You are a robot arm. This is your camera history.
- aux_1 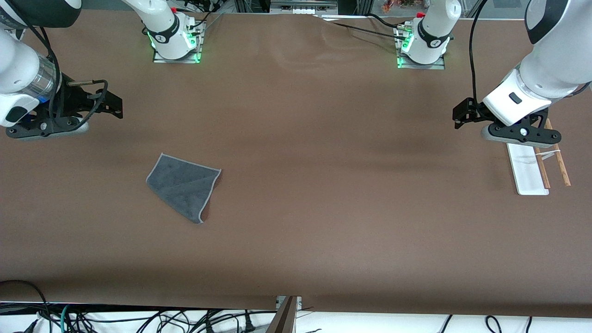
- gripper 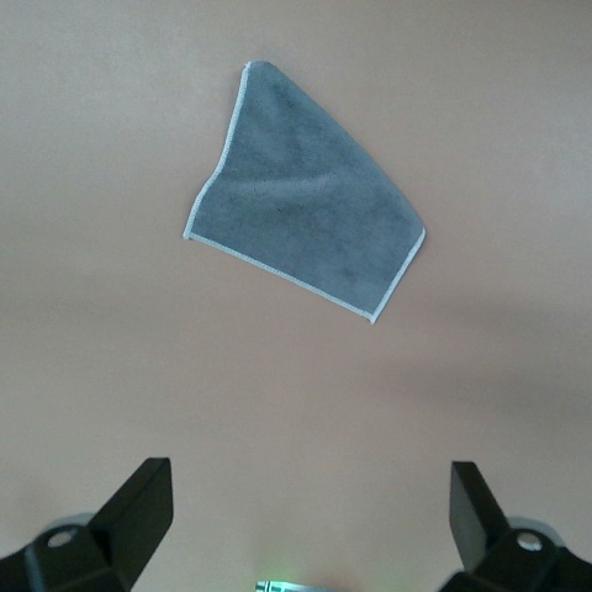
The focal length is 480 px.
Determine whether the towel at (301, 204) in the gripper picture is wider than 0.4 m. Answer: No.
